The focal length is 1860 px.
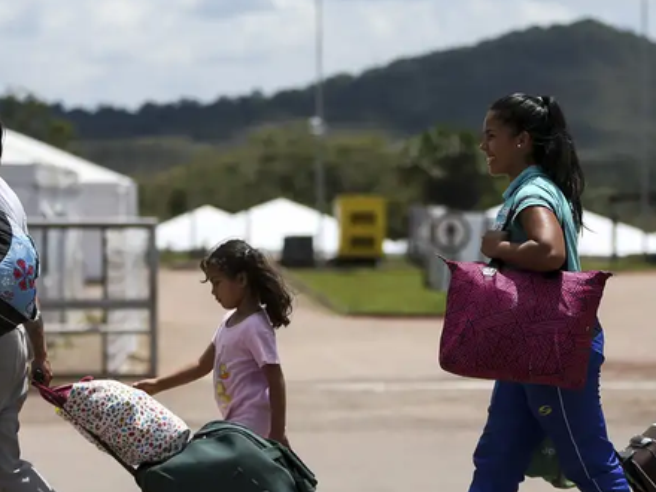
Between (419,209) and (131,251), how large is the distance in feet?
132

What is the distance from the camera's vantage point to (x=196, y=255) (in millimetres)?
74610

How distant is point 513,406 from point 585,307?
46cm

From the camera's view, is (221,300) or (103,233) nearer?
(221,300)

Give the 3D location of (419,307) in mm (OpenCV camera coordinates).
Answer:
(1553, 1049, 31454)

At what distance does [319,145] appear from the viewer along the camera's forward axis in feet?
238

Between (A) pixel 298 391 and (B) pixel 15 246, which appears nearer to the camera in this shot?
(B) pixel 15 246

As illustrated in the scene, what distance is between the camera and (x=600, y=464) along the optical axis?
6140 mm

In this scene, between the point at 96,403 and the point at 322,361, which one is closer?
the point at 96,403

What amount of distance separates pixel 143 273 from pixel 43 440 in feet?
32.6

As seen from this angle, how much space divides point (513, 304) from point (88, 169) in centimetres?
3320

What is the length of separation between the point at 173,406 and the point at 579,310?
33.0 ft

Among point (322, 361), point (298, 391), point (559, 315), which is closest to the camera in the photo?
point (559, 315)

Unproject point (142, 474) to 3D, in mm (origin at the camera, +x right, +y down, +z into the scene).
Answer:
(-626, 773, 6299)

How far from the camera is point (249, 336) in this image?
6868 mm

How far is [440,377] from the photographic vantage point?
18597 millimetres

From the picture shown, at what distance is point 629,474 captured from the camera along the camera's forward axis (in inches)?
253

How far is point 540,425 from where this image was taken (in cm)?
625

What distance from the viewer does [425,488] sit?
10.8 m

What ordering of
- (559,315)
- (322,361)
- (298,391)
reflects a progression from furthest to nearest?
(322,361)
(298,391)
(559,315)

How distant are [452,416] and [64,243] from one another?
24.6 feet

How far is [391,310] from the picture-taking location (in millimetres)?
30490

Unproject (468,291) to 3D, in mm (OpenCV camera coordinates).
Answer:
(459, 148, 6043)
